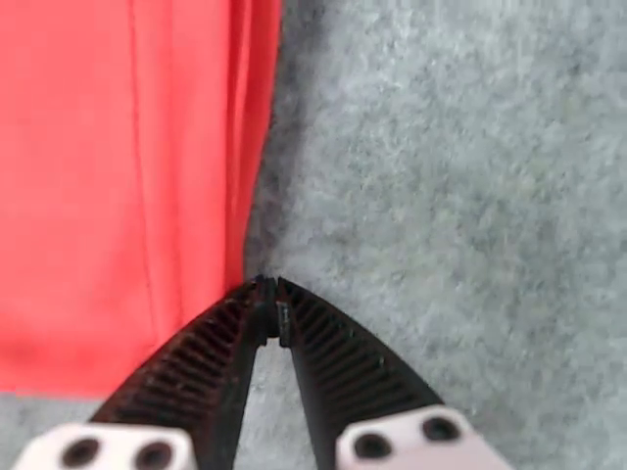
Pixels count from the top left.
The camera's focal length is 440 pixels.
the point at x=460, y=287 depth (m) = 0.134
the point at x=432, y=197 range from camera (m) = 0.123
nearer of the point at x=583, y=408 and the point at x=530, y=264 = point at x=530, y=264
